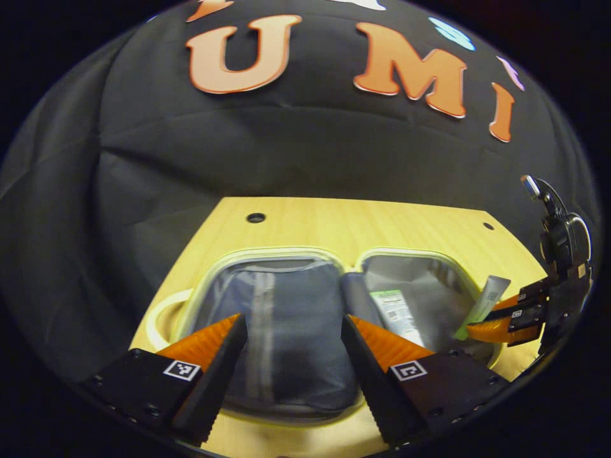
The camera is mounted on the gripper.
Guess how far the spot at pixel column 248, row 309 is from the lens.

0.265 m.

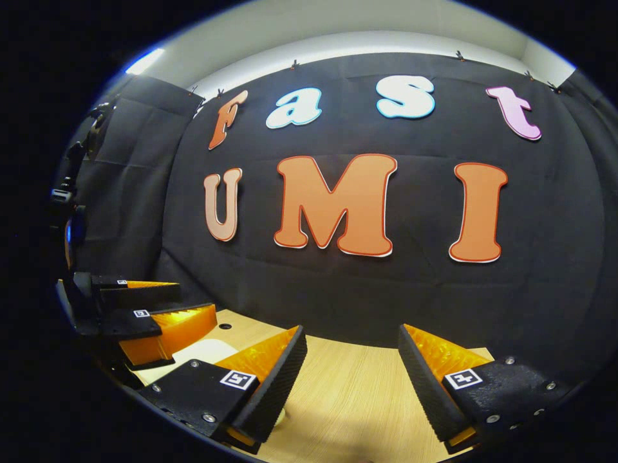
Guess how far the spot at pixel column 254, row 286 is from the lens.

0.802 m.

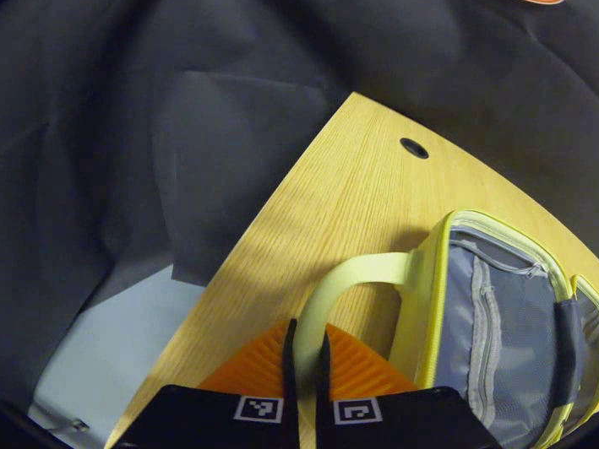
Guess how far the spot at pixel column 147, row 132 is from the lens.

0.475 m.

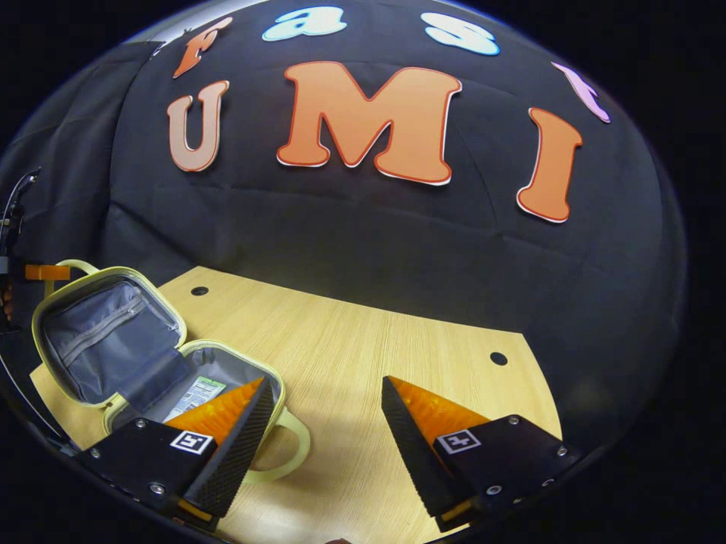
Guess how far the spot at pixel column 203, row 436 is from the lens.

0.060 m.

